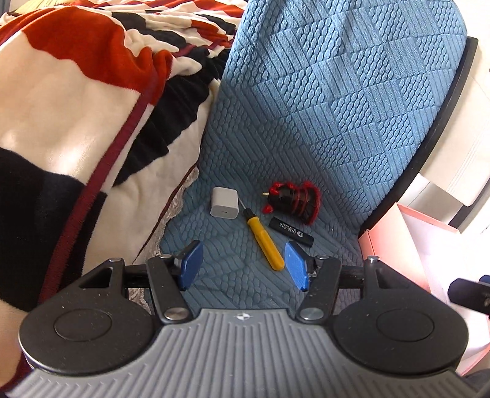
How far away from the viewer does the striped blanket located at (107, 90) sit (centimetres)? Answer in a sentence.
The camera sees the striped blanket located at (107, 90) at a depth of 17.6 cm.
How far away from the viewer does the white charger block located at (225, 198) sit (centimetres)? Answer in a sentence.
The camera sees the white charger block located at (225, 198) at a depth of 38.1 cm.
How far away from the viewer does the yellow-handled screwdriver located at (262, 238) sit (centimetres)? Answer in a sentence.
The camera sees the yellow-handled screwdriver located at (262, 238) at a depth of 36.6 cm.
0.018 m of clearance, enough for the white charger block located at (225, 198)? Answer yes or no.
No
